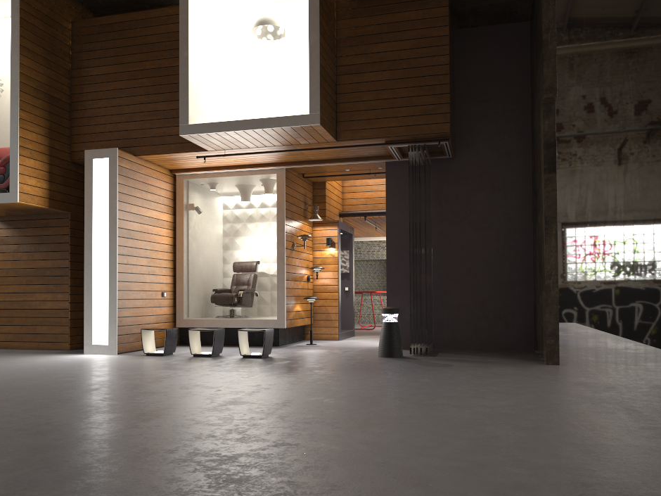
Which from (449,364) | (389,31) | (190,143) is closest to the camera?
(449,364)

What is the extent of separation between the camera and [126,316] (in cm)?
940

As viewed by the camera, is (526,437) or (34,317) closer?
(526,437)

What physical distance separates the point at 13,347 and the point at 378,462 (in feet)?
29.3

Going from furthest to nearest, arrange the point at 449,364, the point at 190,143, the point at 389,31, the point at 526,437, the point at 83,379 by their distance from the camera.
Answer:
the point at 190,143 > the point at 389,31 > the point at 449,364 > the point at 83,379 > the point at 526,437

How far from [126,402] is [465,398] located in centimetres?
275

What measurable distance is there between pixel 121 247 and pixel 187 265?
1793 mm

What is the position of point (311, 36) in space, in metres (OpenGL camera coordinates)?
(-0.25, 2.74, -8.24)

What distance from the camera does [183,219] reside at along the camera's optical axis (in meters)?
10.9

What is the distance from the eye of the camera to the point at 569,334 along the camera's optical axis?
13.5 m

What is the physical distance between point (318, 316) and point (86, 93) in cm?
563

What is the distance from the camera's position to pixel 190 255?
1111cm

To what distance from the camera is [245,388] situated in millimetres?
5689

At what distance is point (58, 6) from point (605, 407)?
9687 millimetres

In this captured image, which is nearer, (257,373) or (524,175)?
(257,373)

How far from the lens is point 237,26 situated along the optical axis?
10.4 m

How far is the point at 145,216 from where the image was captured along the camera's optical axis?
10067mm

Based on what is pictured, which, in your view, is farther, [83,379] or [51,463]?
[83,379]

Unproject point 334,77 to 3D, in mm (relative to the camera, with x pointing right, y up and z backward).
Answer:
(53, 2423, -8999)

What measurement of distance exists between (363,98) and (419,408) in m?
5.47

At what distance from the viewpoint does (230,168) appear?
34.8 ft

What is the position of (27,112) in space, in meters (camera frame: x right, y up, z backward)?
(-4.45, 1.98, -9.20)

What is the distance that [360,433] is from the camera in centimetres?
376
